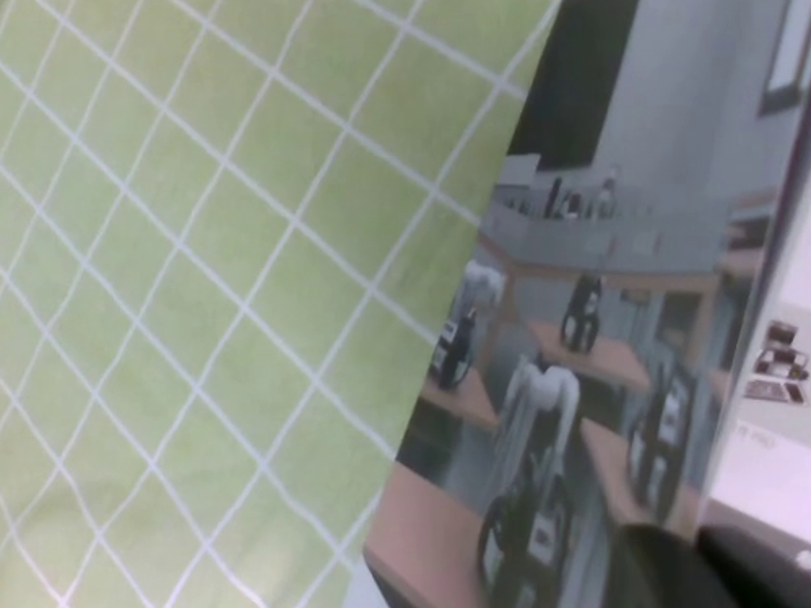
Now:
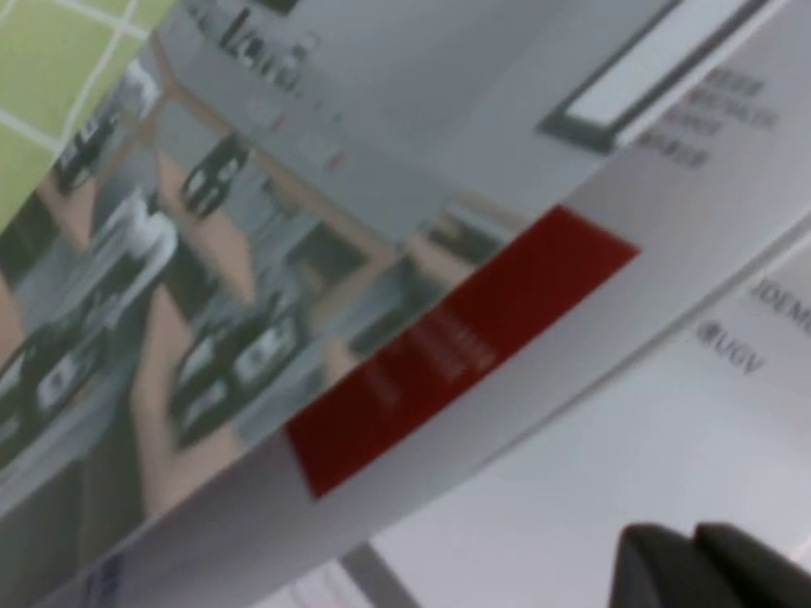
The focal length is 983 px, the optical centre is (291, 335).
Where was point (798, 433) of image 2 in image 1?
out of view
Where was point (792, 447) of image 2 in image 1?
out of view
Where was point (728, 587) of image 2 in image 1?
on the gripper
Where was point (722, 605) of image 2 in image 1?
on the gripper
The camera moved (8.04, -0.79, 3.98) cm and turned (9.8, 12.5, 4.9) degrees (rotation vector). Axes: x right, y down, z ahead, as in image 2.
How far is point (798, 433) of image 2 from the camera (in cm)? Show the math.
Same point in image 1: out of view, so can't triangulate
Depth by eye ≈ 18.2 cm
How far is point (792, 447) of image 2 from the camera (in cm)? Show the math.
Same point in image 1: out of view, so can't triangulate
Depth by eye ≈ 18.2 cm
